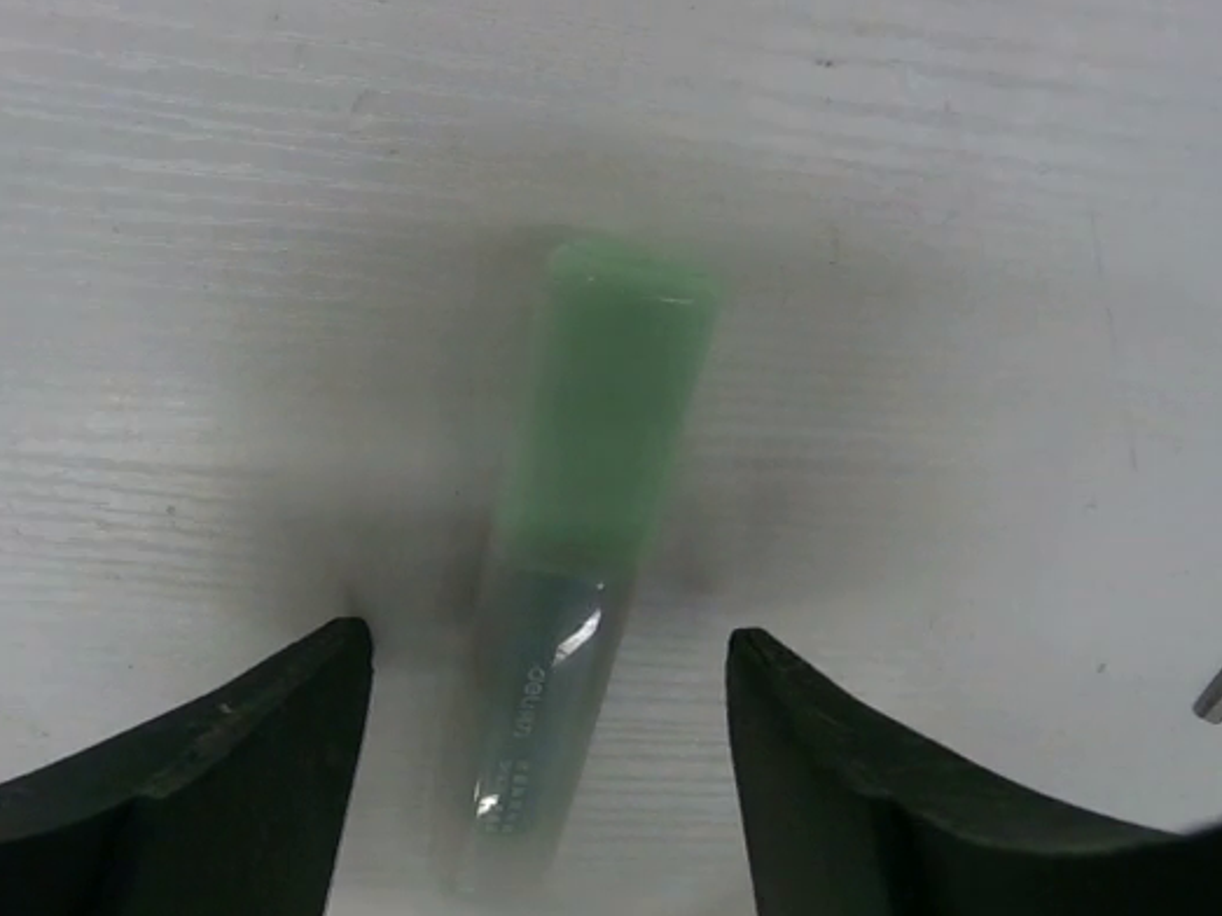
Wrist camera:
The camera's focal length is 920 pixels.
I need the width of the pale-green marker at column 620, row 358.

Best guess: 0.9 inches.

